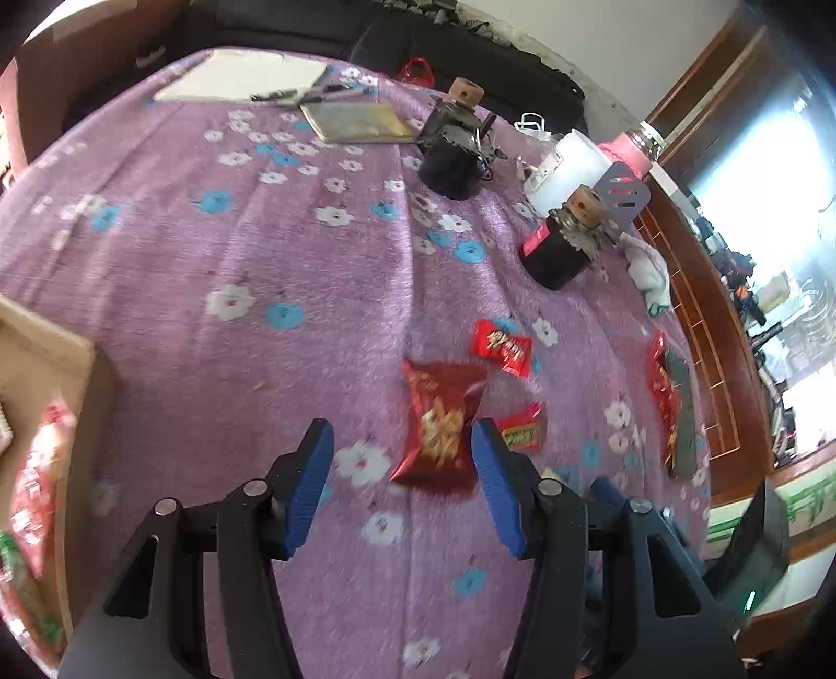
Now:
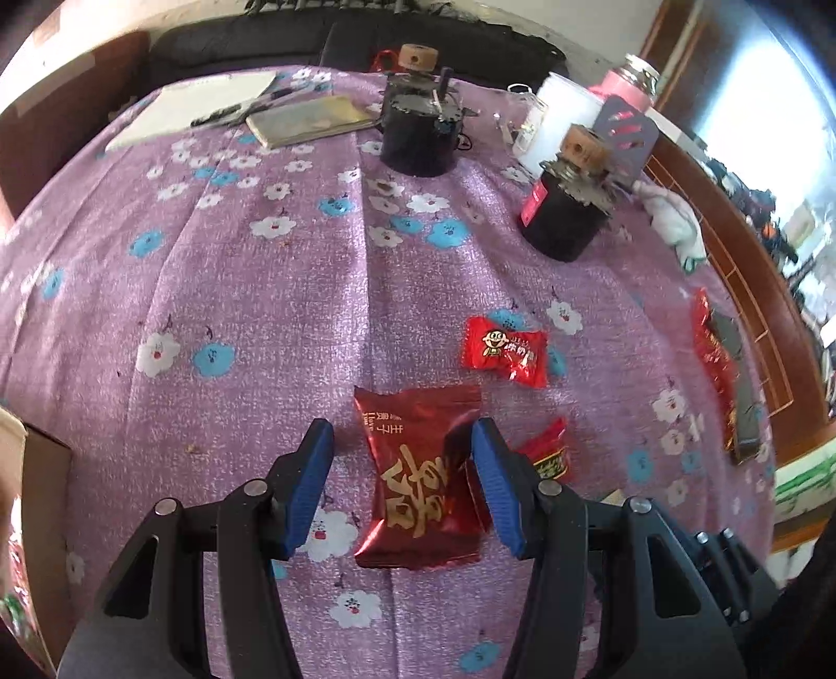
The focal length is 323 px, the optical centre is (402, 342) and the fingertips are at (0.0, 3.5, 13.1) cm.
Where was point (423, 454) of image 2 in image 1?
[449, 405]
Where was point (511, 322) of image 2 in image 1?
[508, 328]
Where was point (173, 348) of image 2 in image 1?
[247, 300]
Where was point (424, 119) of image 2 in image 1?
[466, 155]
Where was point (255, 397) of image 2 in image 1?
[320, 350]
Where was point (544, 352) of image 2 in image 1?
[530, 354]
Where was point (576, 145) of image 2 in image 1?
[579, 203]
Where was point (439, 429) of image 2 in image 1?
[460, 391]
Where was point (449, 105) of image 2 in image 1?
[485, 143]
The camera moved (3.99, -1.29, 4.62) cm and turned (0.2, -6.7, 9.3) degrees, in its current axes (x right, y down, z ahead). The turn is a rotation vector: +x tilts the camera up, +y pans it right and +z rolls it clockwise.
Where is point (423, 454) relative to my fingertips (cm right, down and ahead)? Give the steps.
Same point in image 1: (449, 405)
Lens distortion: small
Without the rotation = (449, 405) rotated by (-0.2, 6.7, -9.3) degrees = (498, 396)
Disparity in x = 498 - 423 = 75 px
Pixels from centre = 498 - 402 = 96 px
Depth = (focal length · move right - pixels from centre · move ahead) / disparity = (323 · 3.99 - 96 · 4.62) / 75 = (1288.77 - 443.52) / 75 = 845.25 / 75 = 11.3 cm
Right of the camera ≈ 0.8 cm
Down from the camera ≈ 4.1 cm
Offset = (right, down, depth) - fingertips = (0.8, 4.1, 11.3) - (0.0, 3.5, 13.1) = (0.8, 0.6, -1.8) cm
Between the fingers? yes
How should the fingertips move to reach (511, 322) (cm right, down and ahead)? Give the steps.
Same point in image 1: (508, 328)
Lens distortion: small
Without the rotation = (508, 328) rotated by (-0.2, 6.7, -9.3) degrees = (548, 308)
Disparity in x = 548 - 511 = 37 px
Pixels from centre = 548 - 402 = 146 px
Depth = (focal length · move right - pixels from centre · move ahead) / disparity = (323 · 3.99 - 146 · 4.62) / 37 = (1288.77 - 674.52) / 37 = 614.25 / 37 = 16.6 cm
Right of the camera ≈ 5.9 cm
Down from the camera ≈ -1.1 cm
Offset = (right, down, depth) - fingertips = (5.9, -1.1, 16.6) - (0.0, 3.5, 13.1) = (5.9, -4.6, 3.5) cm
Between the fingers? no
